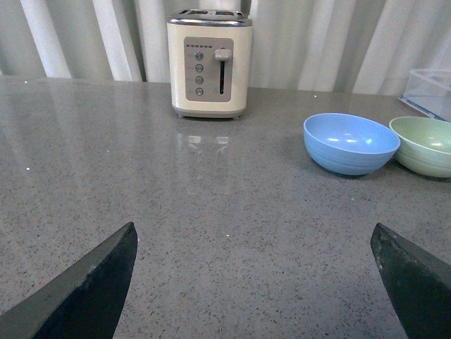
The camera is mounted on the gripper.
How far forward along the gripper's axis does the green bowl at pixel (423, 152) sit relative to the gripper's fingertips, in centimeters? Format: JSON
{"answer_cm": 26.4}
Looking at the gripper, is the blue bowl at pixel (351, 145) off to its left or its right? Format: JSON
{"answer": "right"}
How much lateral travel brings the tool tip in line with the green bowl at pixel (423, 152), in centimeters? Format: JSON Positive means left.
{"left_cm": -26.1}
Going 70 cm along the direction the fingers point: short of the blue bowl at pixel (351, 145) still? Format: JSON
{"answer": false}
